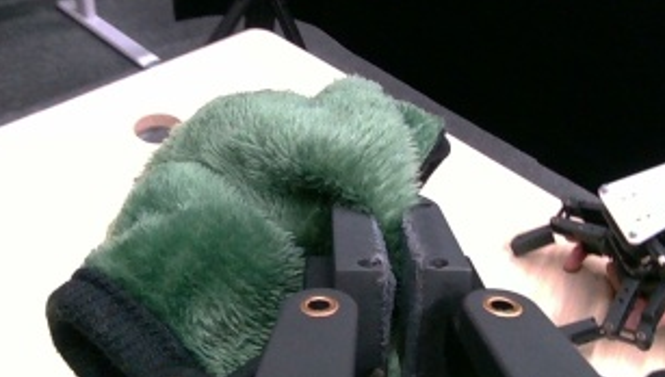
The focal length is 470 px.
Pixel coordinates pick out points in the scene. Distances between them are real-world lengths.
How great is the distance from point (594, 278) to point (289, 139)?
462 mm

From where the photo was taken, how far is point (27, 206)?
375 millimetres

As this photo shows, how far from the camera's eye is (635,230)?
0.333m

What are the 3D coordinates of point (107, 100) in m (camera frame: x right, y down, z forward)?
(-0.229, -0.089, 0.483)

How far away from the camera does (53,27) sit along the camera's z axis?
5.640 feet

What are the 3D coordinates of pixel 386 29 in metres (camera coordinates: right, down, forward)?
(0.136, -0.398, 1.186)

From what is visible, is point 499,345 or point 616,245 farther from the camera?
point 616,245

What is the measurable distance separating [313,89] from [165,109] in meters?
0.174

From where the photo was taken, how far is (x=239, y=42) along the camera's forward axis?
0.616 meters

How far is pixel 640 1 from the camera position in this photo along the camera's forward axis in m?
0.698

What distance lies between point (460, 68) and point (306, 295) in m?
1.026

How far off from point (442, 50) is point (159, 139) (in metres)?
0.762

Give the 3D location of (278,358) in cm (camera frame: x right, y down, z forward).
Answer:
(-0.7, 2.2, 6.0)

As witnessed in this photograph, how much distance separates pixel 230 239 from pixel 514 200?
0.475 meters

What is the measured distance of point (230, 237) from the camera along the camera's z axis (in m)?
0.094

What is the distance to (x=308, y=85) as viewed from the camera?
0.580m

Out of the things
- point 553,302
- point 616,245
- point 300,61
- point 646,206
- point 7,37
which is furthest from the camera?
point 7,37

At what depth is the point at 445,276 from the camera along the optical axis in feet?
0.258

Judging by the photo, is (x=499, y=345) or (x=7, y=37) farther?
(x=7, y=37)

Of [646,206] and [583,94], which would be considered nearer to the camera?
[646,206]

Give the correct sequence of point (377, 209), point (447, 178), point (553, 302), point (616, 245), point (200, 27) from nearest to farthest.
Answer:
point (377, 209) → point (616, 245) → point (553, 302) → point (447, 178) → point (200, 27)

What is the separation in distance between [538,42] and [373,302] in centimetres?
89.8

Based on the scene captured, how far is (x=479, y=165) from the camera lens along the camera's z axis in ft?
1.786
